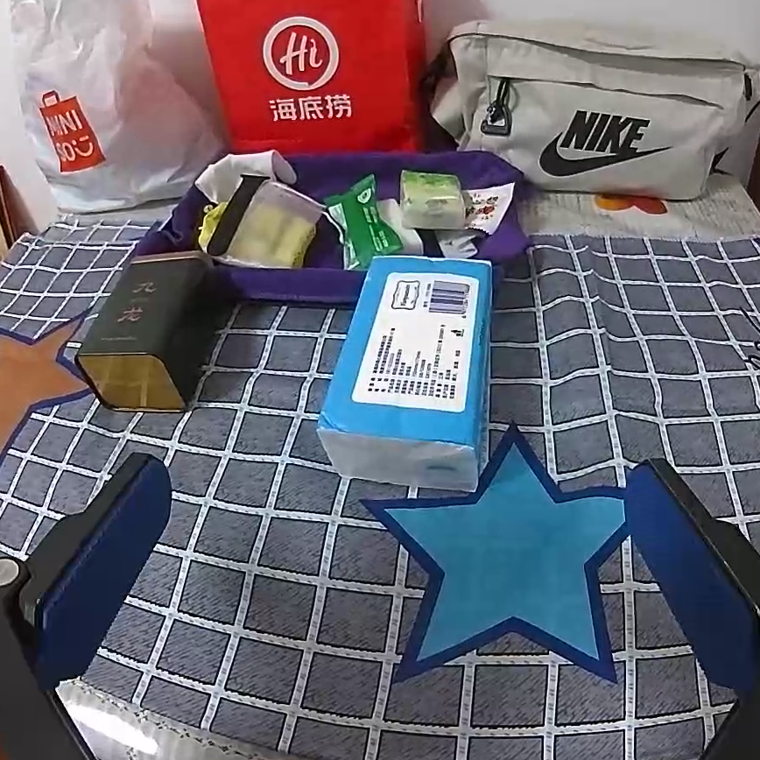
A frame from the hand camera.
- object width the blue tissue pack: 92 mm
